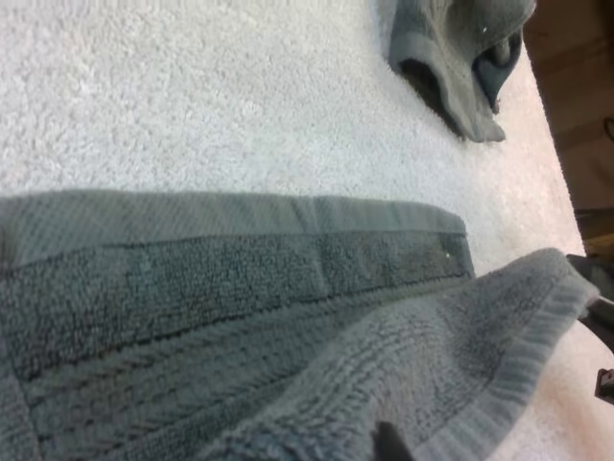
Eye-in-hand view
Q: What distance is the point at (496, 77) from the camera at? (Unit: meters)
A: 0.482 m.
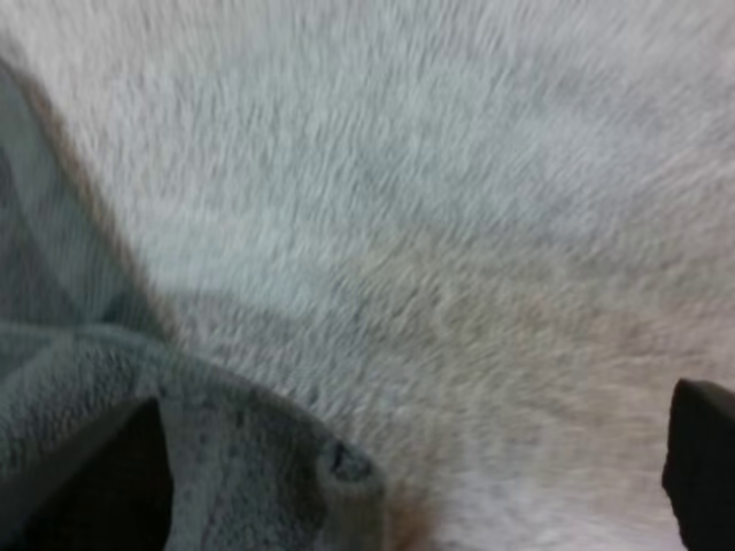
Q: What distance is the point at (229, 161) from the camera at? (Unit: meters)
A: 0.179 m.
